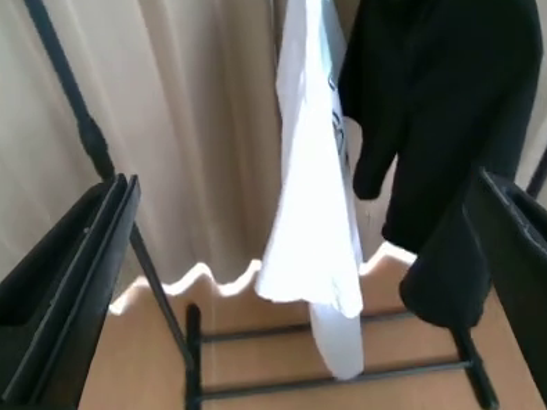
i need the depth for pixel [225, 244]
Answer in a sentence.
=> I'd say 133 centimeters.
Along the viewing direction, how far away is pixel [211, 218]? Answer in a sentence.
=> I'd say 124 centimeters.
What's the 3D distance pixel [400, 359] to pixel [288, 369]? Tell me briefly.
=> Close to 32 centimeters.
depth of pixel [400, 359]
Tell me briefly.
=> Somewhere near 127 centimeters.
Quick one: depth of pixel [288, 369]? Tell me briefly.
=> Maybe 129 centimeters.
